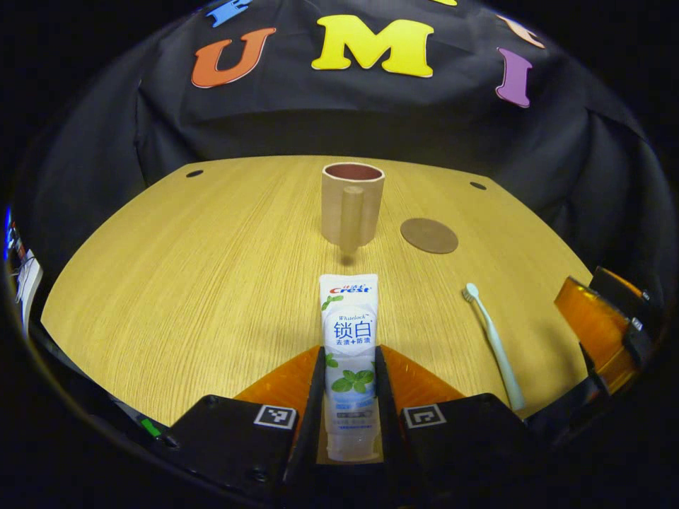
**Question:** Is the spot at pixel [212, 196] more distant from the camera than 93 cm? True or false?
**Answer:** False.

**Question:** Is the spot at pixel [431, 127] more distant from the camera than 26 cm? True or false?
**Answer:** True.

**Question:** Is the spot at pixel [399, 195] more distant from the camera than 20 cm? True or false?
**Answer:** True.

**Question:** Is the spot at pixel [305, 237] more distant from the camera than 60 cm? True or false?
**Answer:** False.

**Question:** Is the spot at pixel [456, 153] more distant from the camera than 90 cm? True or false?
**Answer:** False.

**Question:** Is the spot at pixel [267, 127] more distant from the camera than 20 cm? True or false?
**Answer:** True.

